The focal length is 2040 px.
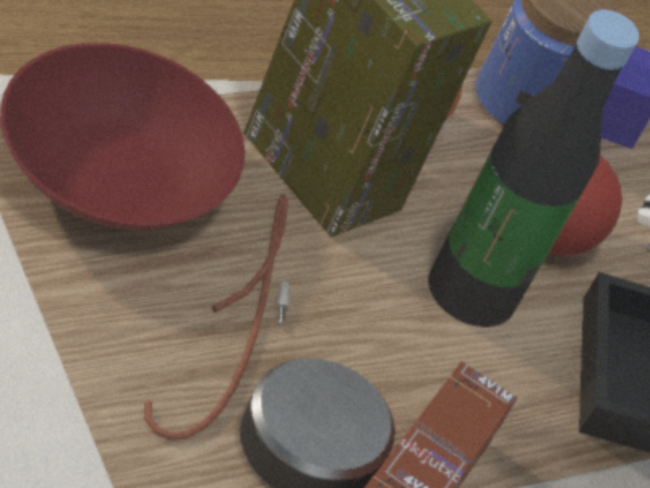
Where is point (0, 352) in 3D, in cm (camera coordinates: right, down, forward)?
(-18.5, 6.2, 115.9)

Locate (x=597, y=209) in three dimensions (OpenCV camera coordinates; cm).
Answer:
(17.3, -2.2, 130.1)

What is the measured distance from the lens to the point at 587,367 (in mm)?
1271

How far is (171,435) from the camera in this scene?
1150 millimetres

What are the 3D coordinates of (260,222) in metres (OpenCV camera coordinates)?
(-0.041, -0.013, 1.286)

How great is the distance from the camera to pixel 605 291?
129.9cm

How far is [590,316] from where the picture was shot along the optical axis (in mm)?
1296

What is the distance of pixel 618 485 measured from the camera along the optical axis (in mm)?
1231

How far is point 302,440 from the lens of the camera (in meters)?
1.135

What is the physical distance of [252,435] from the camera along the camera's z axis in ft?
3.751

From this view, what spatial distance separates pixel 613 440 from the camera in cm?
125.0

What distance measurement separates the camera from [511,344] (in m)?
1.281
